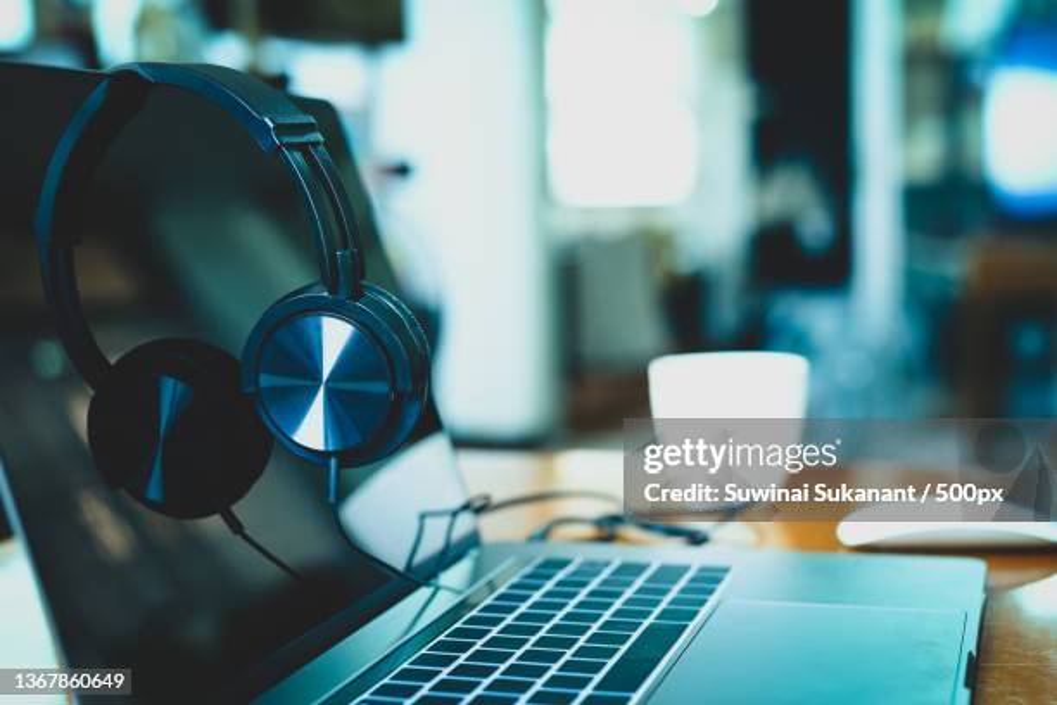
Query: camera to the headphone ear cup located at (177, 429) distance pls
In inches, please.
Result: 31.0in
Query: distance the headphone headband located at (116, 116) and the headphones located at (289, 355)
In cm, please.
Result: 13.1cm
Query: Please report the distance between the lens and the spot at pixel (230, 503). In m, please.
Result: 0.829m
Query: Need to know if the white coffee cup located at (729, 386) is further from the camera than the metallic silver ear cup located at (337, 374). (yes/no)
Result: yes
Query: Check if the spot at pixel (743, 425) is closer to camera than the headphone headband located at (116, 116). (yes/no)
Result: no
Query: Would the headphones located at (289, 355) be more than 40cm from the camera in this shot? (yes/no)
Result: yes
